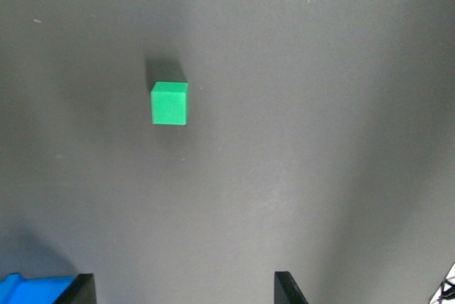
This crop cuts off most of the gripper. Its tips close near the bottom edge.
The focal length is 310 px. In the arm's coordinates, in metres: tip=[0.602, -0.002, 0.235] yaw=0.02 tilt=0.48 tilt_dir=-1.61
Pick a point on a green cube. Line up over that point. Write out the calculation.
Green cube: at (169, 103)
Going straight down, the gripper lands at: (201, 122)
Offset right in the picture ≈ -0.031 m
Offset up in the picture ≈ 0.036 m
Picture right, in the arm's axes = (cos(yaw), sin(yaw)) = (cos(0.02), sin(0.02)) = (1.000, 0.020)
Picture up, in the arm's axes = (-sin(yaw), cos(yaw)) = (-0.020, 1.000)
Move = offset right × picture right + offset up × picture up = -0.031 × (1.000, 0.020) + 0.036 × (-0.020, 1.000) = (-0.032, 0.035) m
Target = tip + move = (0.602, -0.002) + (-0.032, 0.035) = (0.570, 0.033) m
Distance to move = √((-0.032)² + 0.035²) = 0.047 m
Lined up to begin with (within 0.02 m)? 0.047 ≥ 0.02, so no
